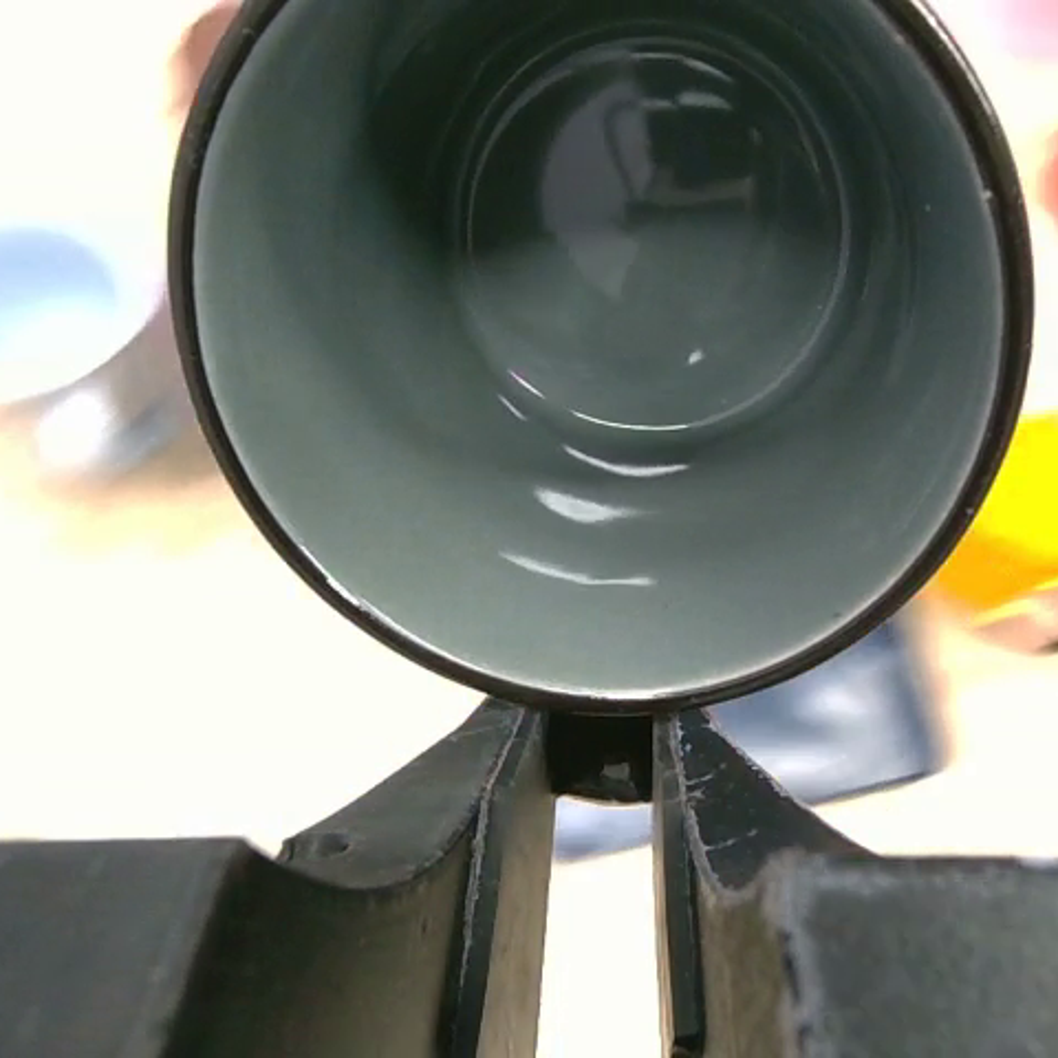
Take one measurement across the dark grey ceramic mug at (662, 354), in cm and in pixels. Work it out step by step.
Real span ≈ 9.0 cm
Endpoints: (184, 354), (1023, 354)
Span in the image = 1023 - 184 = 839 px
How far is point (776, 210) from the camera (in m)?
0.126
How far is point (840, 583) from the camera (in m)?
0.106
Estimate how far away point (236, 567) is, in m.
0.388
